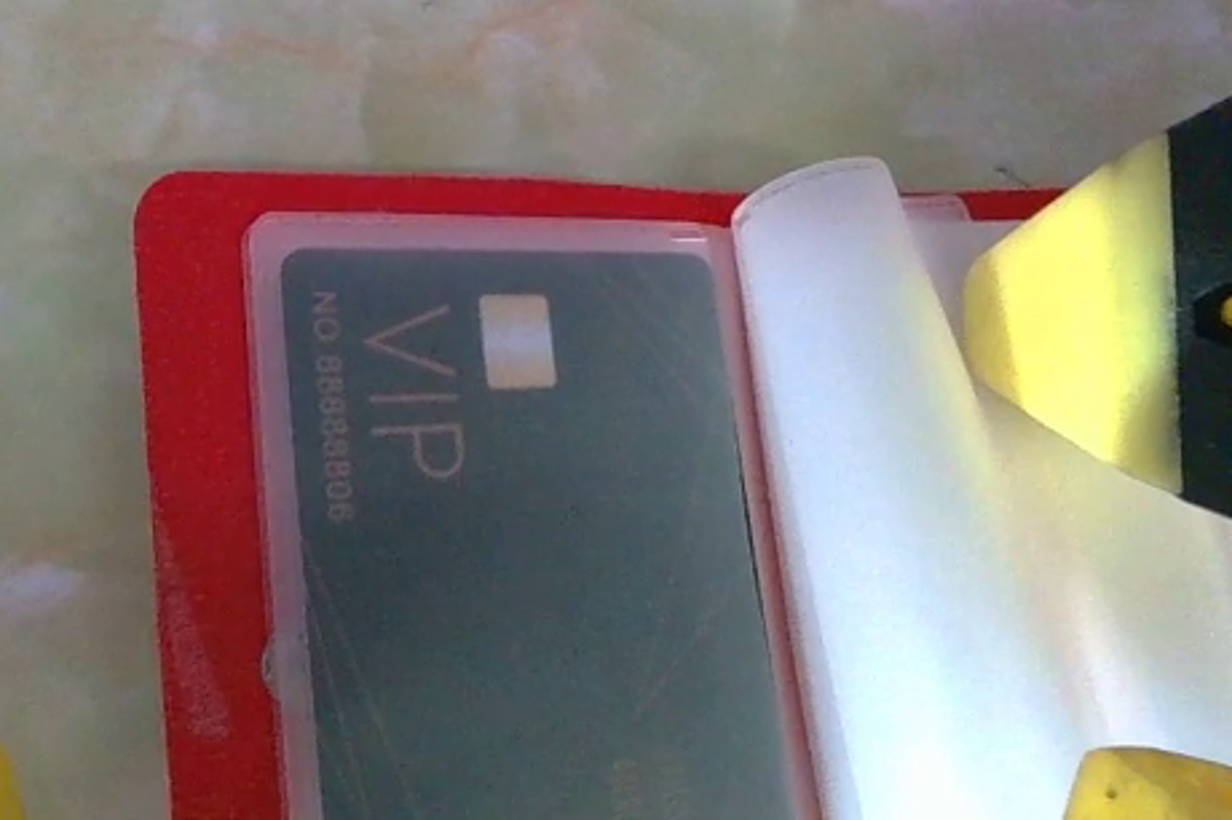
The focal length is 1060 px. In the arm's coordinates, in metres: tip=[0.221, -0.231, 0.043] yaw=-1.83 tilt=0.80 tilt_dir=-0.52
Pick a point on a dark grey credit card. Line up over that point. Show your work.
Dark grey credit card: at (561, 810)
Spot straight below the gripper: (495, 727)
Gap right in the image ≈ 0.007 m
Gap up in the image ≈ -0.008 m
Image right, in the arm's axes = (cos(yaw), sin(yaw)) = (cos(-1.83), sin(-1.83)) = (-0.256, -0.967)
Image up, in the arm's axes = (-sin(yaw), cos(yaw)) = (0.967, -0.256)
Move = gap right × image right + gap up × image up = 0.007 × (-0.256, -0.967) + (-0.008) × (0.967, -0.256) = (-0.010, -0.005) m
Target = tip + move = (0.221, -0.231) + (-0.010, -0.005) = (0.211, -0.236) m
Length of the move = √((-0.010)² + (-0.005)²) = 0.011 m
Lined up to begin with (within 0.02 m)? 0.011 < 0.02, so yes
